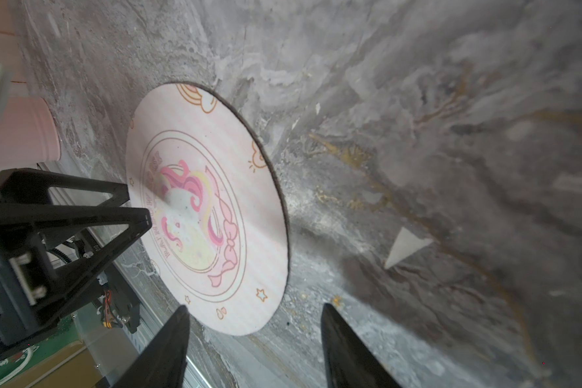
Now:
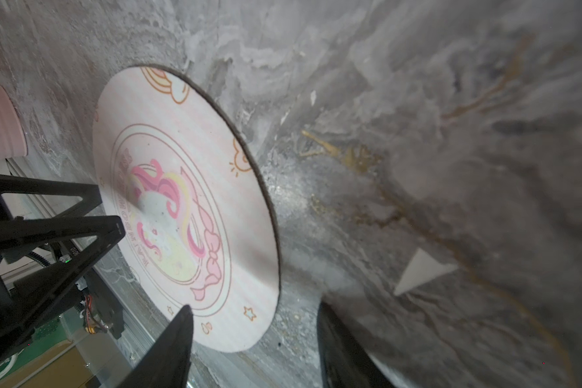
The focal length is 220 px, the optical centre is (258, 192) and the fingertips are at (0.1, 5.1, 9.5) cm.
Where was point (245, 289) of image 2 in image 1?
[258, 272]
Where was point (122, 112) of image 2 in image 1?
[156, 120]
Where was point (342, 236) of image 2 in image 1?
[342, 220]
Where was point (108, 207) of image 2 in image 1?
[136, 204]
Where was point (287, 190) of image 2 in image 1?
[296, 183]
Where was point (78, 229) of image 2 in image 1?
[114, 217]
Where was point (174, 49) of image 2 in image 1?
[206, 69]
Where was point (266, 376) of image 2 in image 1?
[275, 357]
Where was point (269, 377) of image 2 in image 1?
[278, 357]
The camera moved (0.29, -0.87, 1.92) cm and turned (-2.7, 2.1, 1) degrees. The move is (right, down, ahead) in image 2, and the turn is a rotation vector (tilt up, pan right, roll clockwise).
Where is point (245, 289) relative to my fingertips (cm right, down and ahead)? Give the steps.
In image 1: (258, 272)
Lens distortion: small
Without the rotation = (258, 272) rotated by (2.7, -2.1, -1) degrees = (251, 261)
Shift in y = 261 - 289 = -28 px
Pixels from centre = 261 - 192 = 69 px
Depth = (focal length · move down - pixels from centre · move ahead) / shift = (220 · (-0.87) - 69 · 1.92) / (-28) = (-191.4 - 132.48) / (-28) = -323.88 / (-28) = 11.6 cm
Right of the camera ≈ -0.7 cm
Down from the camera ≈ 4.7 cm
From the fingertips = (right, down, depth) - fingertips = (-0.7, 4.7, 11.6) - (0.1, 5.1, 9.5) = (-0.8, -0.4, 2.1) cm
Would closing now pinch that exact spot? no
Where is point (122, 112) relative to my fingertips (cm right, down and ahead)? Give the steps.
In image 1: (156, 120)
Lens distortion: small
Without the rotation = (156, 120) rotated by (2.7, -2.1, -1) degrees = (143, 109)
Shift in x = 143 - 122 = 21 px
Pixels from centre = 143 - 258 = -115 px
Depth = (focal length · move right - pixels from centre · move ahead) / shift = (220 · 0.29 - (-115) · 1.92) / 21 = (63.8 - (-220.8)) / 21 = 284.6 / 21 = 13.6 cm
Right of the camera ≈ -8.4 cm
Down from the camera ≈ -4.6 cm
From the fingertips = (right, down, depth) - fingertips = (-8.4, -4.6, 13.6) - (0.1, 5.1, 9.5) = (-8.5, -9.7, 4.1) cm
Would closing now pinch that exact spot? no
